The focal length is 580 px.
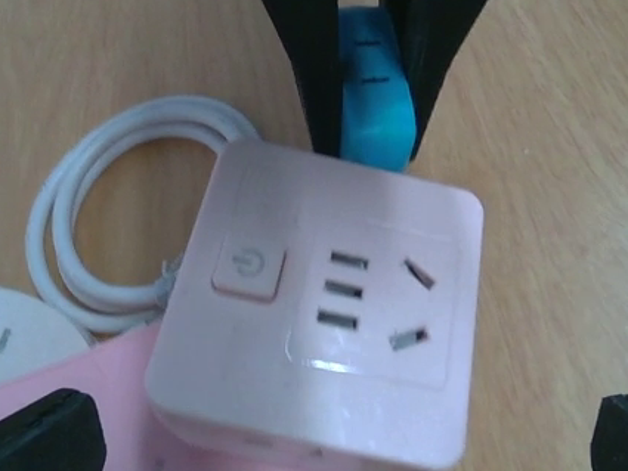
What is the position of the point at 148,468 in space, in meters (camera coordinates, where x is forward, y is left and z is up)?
(0.148, 0.041, -0.058)

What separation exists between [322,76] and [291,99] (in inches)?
4.77

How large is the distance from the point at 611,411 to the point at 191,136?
0.20m

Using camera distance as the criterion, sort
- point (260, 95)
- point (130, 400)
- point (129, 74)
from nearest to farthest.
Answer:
point (130, 400)
point (260, 95)
point (129, 74)

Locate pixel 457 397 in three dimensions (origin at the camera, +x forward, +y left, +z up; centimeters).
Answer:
(10.6, -2.7, -3.0)

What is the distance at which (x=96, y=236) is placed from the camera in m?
0.25

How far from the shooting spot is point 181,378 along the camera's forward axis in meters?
0.11

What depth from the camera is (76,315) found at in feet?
0.76

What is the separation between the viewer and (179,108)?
0.833 ft

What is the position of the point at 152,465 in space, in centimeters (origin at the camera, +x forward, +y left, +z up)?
(14.8, 4.0, -5.8)

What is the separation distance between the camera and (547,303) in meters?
0.19

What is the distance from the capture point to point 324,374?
0.352 ft

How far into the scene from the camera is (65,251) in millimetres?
240

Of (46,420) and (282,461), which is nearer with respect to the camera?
(46,420)

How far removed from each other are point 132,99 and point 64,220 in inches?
2.71

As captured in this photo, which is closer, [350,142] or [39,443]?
[39,443]

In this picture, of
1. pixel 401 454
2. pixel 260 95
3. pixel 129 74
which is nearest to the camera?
pixel 401 454

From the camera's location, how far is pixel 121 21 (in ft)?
1.00

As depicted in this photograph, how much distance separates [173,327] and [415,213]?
0.05m

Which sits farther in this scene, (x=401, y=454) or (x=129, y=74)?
(x=129, y=74)

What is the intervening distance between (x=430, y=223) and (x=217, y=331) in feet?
0.16

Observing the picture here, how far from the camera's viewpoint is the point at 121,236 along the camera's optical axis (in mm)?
247

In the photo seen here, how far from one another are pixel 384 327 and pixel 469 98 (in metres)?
0.15
